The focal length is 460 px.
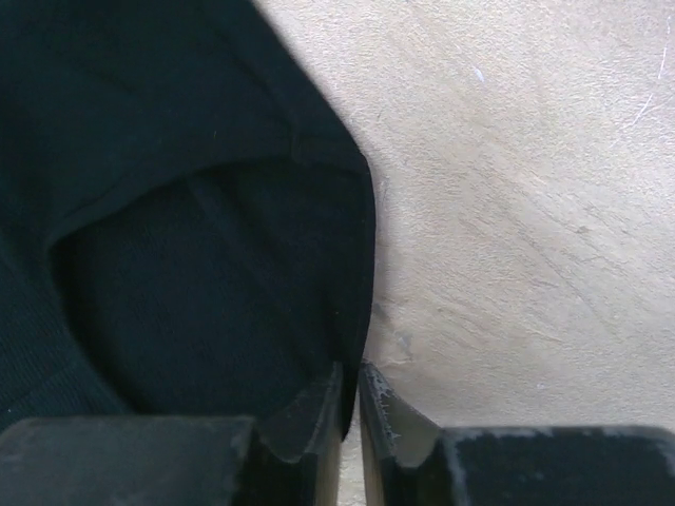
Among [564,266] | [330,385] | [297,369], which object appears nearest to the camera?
[330,385]

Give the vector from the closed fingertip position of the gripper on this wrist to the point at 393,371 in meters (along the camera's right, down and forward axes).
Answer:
(0.015, 0.002, 0.006)

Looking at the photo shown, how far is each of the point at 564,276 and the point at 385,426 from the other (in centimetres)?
8.3

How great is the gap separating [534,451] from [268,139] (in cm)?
13.0

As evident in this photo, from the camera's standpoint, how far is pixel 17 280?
0.172 m

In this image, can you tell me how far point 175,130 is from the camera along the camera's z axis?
0.152 m

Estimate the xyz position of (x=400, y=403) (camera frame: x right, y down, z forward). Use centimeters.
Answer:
(1.4, 3.3, 10.0)

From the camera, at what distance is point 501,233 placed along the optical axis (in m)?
0.138

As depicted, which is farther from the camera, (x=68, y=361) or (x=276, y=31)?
(x=68, y=361)

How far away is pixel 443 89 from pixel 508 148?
26 millimetres

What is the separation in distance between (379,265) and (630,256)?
0.075 m

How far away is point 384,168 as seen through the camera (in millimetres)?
143

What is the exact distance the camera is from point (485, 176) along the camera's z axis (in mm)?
137

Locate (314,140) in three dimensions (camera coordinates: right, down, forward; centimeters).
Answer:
(-0.7, -3.5, 14.4)

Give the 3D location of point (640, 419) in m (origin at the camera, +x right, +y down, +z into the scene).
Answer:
(0.095, 0.052, 0.137)

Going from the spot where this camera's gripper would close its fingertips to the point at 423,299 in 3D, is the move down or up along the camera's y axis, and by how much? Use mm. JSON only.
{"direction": "up", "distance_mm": 23}

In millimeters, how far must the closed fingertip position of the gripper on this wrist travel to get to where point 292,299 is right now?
30

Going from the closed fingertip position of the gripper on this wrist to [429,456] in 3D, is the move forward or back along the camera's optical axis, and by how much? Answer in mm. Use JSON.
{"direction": "back", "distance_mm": 114}

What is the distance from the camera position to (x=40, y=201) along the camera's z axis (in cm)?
16.5

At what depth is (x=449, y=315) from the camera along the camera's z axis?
14.5 centimetres

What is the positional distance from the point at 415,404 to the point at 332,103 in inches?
3.98

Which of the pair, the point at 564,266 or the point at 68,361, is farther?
the point at 68,361

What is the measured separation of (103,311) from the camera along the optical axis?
16.7 centimetres

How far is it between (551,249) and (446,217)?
0.033 m

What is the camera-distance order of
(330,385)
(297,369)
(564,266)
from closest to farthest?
(330,385)
(564,266)
(297,369)

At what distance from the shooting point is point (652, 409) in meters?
0.136
